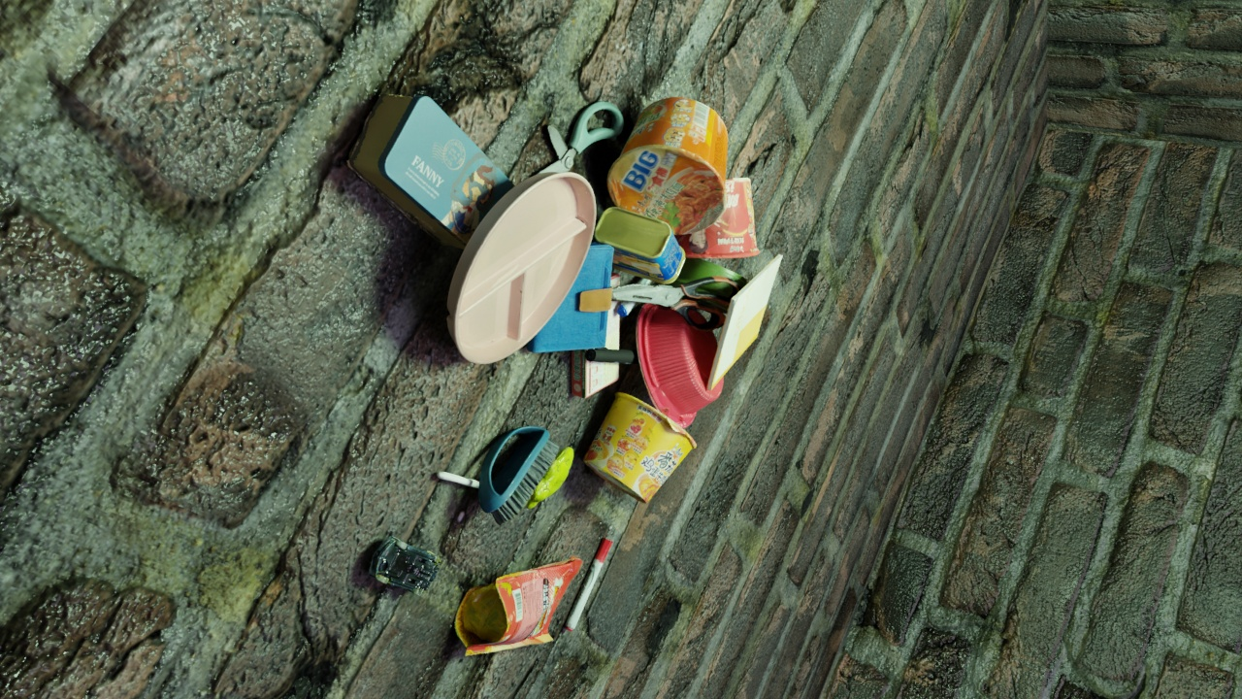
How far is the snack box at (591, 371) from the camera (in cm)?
118.4
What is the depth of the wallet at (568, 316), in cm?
108.8
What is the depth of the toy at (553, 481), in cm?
115.8
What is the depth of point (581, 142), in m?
1.079
